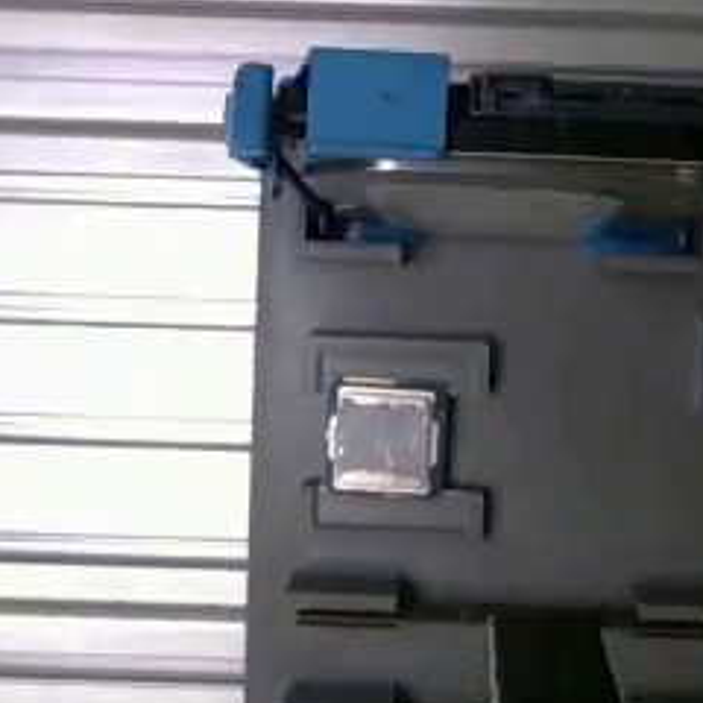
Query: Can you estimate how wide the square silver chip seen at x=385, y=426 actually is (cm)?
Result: about 3.5 cm
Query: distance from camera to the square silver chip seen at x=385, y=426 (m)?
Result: about 0.359 m
